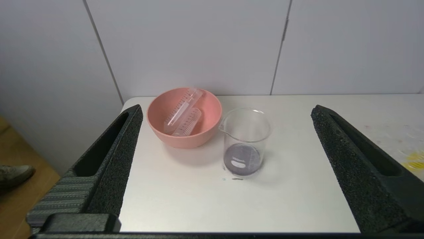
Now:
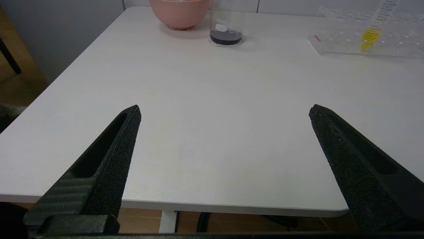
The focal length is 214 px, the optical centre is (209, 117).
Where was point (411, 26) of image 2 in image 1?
out of view
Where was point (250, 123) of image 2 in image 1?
out of view
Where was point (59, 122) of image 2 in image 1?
out of view
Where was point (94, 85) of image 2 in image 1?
out of view
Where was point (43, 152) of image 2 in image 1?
out of view
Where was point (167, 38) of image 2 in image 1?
[174, 169]
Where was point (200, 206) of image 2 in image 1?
out of view
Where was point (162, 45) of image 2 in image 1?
[169, 186]
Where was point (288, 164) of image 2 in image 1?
out of view
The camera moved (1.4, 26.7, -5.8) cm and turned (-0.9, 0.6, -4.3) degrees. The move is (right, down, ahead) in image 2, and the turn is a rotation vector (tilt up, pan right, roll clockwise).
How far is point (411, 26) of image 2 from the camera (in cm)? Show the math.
In image 1: out of view, so can't triangulate
Depth ~ 56.1 cm
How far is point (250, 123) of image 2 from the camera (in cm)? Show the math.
In image 1: out of view, so can't triangulate
Depth ~ 29.9 cm
